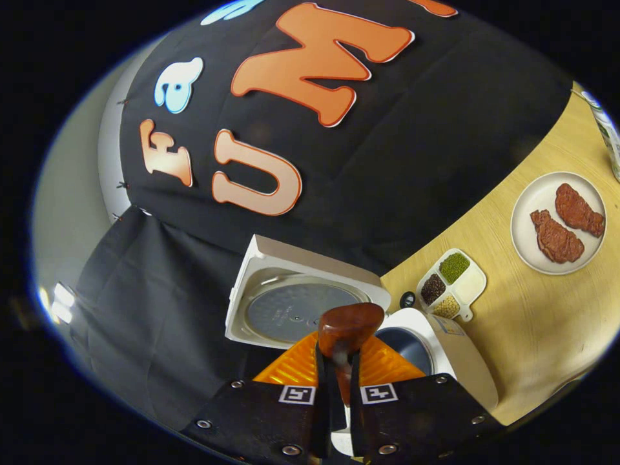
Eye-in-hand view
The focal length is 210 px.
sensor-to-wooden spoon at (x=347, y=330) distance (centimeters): 9.0
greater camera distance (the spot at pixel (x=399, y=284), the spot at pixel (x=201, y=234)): spot at pixel (x=201, y=234)
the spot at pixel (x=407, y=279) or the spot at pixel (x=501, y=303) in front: spot at pixel (x=501, y=303)
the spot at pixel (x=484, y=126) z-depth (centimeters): 28.9
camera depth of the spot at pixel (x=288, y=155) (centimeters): 47.2
